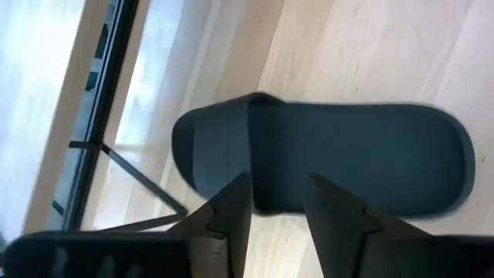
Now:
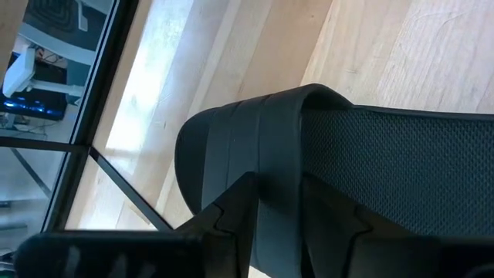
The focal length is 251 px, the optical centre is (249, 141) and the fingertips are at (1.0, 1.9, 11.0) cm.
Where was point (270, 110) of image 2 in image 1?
[231, 111]
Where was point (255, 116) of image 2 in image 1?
[222, 116]
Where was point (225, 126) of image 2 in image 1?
[205, 125]
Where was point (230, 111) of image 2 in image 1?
[207, 113]
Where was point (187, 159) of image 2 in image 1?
[181, 152]
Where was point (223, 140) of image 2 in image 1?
[204, 135]
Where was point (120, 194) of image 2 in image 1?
[130, 179]
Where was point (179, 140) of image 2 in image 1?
[173, 136]
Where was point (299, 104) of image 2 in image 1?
[246, 107]
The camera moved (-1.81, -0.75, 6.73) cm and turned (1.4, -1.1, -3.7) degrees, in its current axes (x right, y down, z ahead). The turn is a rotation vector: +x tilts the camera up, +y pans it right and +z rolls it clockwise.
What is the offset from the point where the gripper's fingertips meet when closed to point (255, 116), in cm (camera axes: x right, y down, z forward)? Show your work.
In image 1: (222, 116)
Lens distortion: small
With the camera's turn undone = (222, 116) rotated by (-1.4, 1.1, 3.7) degrees = (228, 121)
Shift in x = 228 − 255 = -27 px
Pixels from centre = 228 − 249 = -21 px
Depth = (focal length × move right − pixels from centre × move ahead) ÷ shift = (251 × (-1.81) − (-21) × 6.73) ÷ (-27) = (-454.31 − (-141.33)) ÷ (-27) = -312.98 ÷ (-27) = 11.6 cm
Right of the camera = (x − centre x) × depth ÷ focal length = (255 − 249) × 11.6 ÷ 251 = 0.3 cm
Down from the camera = (y − centre y) × depth ÷ focal length = (116 − 141) × 11.6 ÷ 251 = -1.2 cm
From the fingertips = (right, down, depth) − fingertips = (0.3, -1.2, 11.6) − (1.0, 1.9, 11.0) = (-0.7, -3.1, 0.6) cm
Between the fingers? no
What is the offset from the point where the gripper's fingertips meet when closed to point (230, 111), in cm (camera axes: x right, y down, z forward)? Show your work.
In image 1: (207, 113)
Lens distortion: small
With the camera's turn undone = (207, 113) rotated by (-1.4, 1.1, 3.7) degrees = (214, 117)
Shift in x = 214 − 230 = -16 px
Pixels from centre = 214 − 249 = -35 px
Depth = (focal length × move right − pixels from centre × move ahead) ÷ shift = (251 × (-1.81) − (-35) × 6.73) ÷ (-16) = (-454.31 − (-235.55)) ÷ (-16) = -218.76 ÷ (-16) = 13.7 cm
Right of the camera = (x − centre x) × depth ÷ focal length = (230 − 249) × 13.7 ÷ 251 = -1.0 cm
Down from the camera = (y − centre y) × depth ÷ focal length = (111 − 141) × 13.7 ÷ 251 = -1.6 cm
From the fingertips = (right, down, depth) − fingertips = (-1.0, -1.6, 13.7) − (1.0, 1.9, 11.0) = (-2.0, -3.5, 2.7) cm
Between the fingers? no
